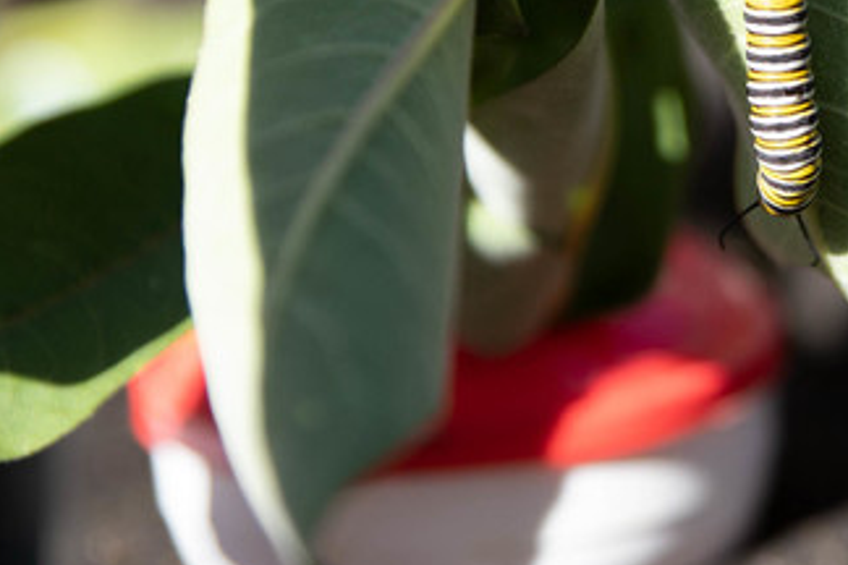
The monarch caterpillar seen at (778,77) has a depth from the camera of 28.0 centimetres.
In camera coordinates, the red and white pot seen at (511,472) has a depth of 35.1 centimetres.
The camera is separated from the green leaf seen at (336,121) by 25.3 centimetres.
